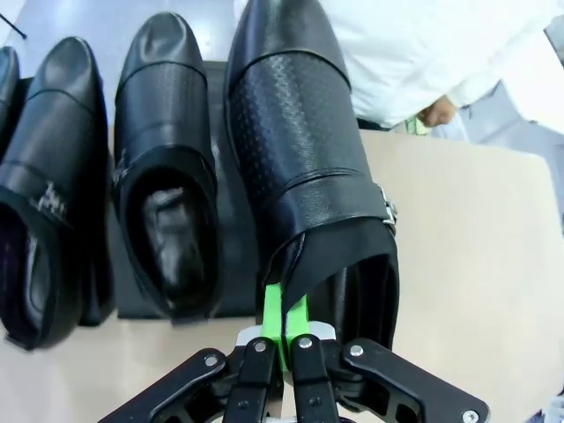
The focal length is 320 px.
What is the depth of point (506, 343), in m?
0.453
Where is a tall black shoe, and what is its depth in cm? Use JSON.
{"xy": [320, 209], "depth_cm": 12.3}
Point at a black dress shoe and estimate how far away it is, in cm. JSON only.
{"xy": [55, 282], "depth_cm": 19.0}
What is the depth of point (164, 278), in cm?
23.3
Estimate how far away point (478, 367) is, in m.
0.427
